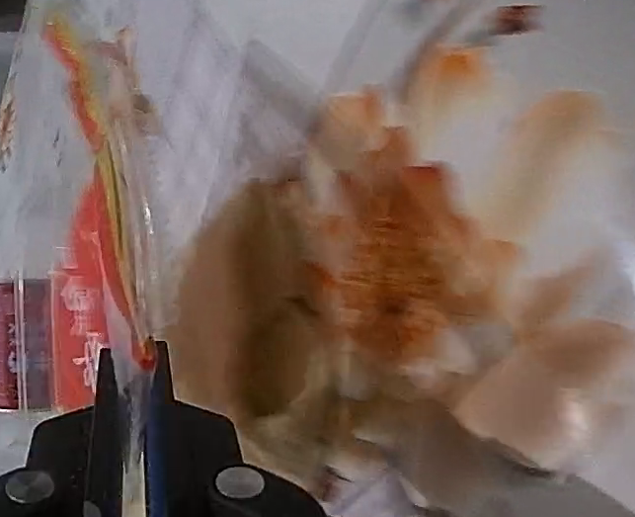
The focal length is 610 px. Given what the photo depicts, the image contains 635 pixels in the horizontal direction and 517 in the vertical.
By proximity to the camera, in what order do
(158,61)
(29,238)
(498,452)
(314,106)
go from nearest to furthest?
(498,452), (314,106), (158,61), (29,238)

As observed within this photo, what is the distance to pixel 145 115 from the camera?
0.281 m

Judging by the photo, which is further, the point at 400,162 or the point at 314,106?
the point at 314,106

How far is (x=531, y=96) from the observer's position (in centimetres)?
11.7

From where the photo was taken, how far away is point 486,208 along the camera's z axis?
0.418 ft

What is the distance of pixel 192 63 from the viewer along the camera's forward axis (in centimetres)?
23.8

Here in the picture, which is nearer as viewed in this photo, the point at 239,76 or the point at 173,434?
the point at 173,434

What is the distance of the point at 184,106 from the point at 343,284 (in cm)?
12.5

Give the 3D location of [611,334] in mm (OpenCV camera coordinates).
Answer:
(56, 14, 104)

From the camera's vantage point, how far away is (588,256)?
0.355 feet

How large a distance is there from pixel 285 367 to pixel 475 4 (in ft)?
0.361

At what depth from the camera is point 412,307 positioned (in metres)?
0.145

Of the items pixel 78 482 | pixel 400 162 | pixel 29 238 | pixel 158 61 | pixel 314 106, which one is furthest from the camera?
pixel 29 238

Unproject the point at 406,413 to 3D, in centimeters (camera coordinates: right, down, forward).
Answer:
(2.3, 3.8, 14.7)

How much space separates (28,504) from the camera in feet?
0.232

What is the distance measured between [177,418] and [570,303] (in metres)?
0.076

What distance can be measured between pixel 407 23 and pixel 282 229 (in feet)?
0.242

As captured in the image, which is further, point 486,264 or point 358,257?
point 358,257

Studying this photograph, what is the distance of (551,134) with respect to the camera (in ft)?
0.374

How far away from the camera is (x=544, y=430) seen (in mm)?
115

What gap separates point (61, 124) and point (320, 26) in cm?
30.5

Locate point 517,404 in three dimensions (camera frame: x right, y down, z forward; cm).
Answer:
(4.3, 3.0, 12.0)

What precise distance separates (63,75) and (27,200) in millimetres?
149
